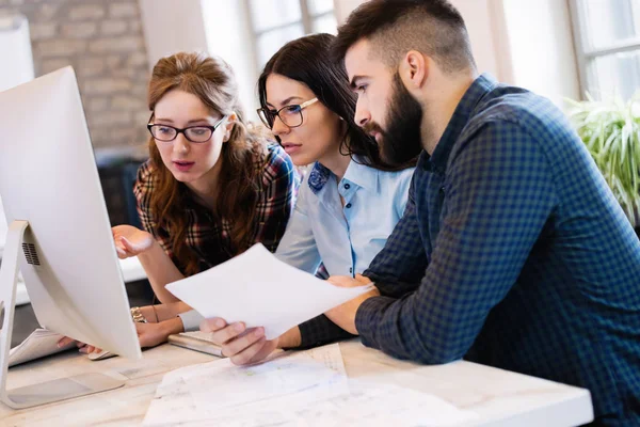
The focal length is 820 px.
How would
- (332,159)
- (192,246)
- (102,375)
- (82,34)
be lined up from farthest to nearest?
1. (82,34)
2. (192,246)
3. (332,159)
4. (102,375)

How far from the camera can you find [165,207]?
238 centimetres

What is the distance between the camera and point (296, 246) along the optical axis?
2137mm

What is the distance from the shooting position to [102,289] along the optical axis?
1267 mm

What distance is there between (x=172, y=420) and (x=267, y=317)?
0.25 m

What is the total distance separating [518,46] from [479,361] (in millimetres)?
2257

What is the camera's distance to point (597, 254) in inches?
44.5

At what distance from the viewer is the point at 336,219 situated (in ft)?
6.67

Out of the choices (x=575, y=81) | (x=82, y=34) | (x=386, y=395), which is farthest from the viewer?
(x=82, y=34)

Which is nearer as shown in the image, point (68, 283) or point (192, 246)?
point (68, 283)

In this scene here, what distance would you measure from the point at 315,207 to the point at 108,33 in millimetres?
3931

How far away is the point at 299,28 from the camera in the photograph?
5172mm

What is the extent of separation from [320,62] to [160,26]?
12.3 ft

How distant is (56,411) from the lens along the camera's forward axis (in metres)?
1.29

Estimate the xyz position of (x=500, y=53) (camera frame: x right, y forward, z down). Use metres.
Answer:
(0.73, 3.28, -0.64)

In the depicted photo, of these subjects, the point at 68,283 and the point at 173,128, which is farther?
the point at 173,128

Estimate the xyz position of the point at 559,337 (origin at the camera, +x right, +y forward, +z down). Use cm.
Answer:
(34, 114, 17)

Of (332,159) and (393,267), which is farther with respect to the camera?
(332,159)

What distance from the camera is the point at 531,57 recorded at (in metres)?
3.28

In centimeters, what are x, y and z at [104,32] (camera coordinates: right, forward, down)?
(-146, 551, -122)

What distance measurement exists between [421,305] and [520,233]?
0.56 feet

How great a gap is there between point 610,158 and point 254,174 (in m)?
1.21

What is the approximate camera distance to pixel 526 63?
3.27 metres
